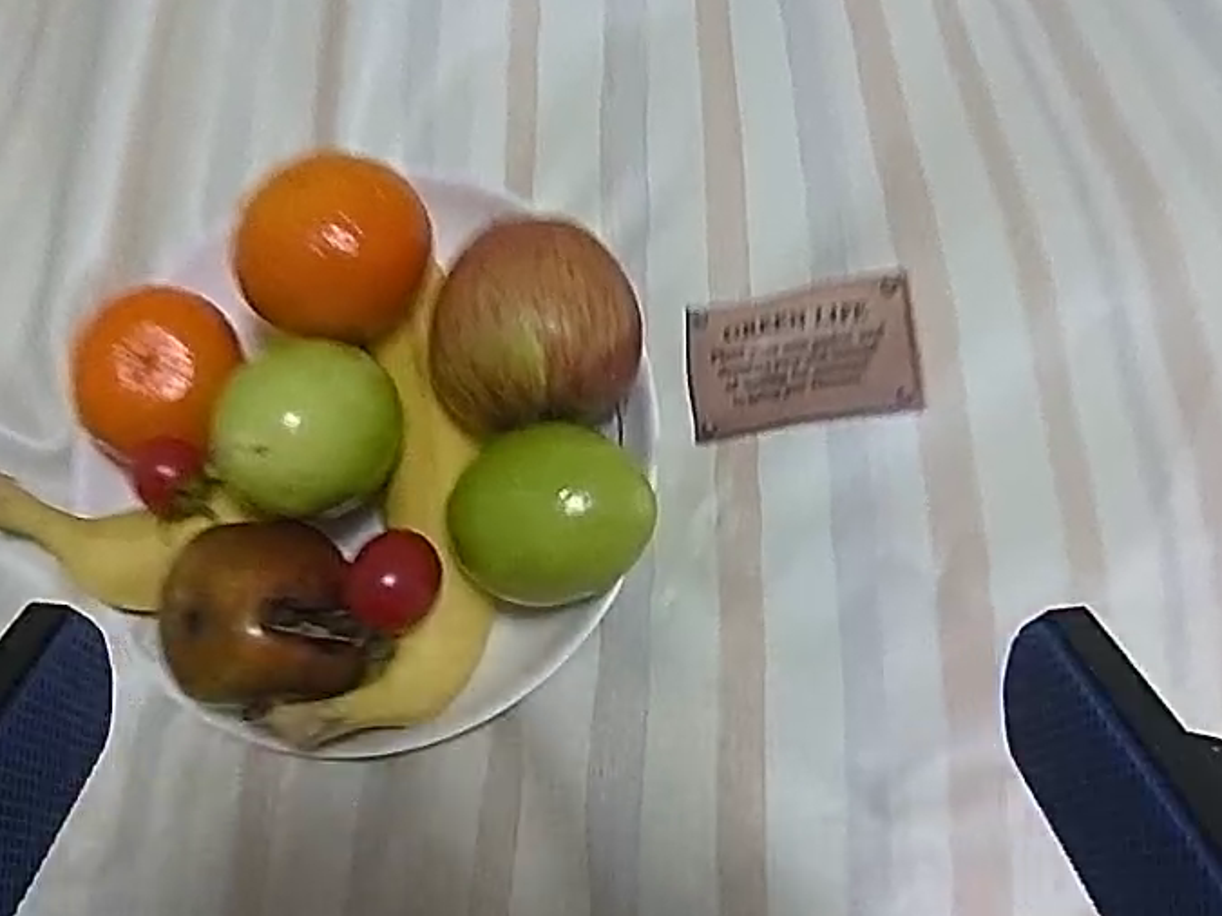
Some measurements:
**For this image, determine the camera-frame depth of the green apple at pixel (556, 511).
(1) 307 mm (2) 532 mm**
(1)

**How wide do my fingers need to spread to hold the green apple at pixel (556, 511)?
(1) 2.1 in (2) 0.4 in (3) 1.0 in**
(1)

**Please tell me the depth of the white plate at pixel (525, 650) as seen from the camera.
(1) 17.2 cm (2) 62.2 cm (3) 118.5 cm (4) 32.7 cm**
(4)

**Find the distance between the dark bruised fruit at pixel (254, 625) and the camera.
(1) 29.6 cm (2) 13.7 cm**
(1)

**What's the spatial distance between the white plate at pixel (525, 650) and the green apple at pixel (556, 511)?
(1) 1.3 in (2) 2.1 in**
(2)

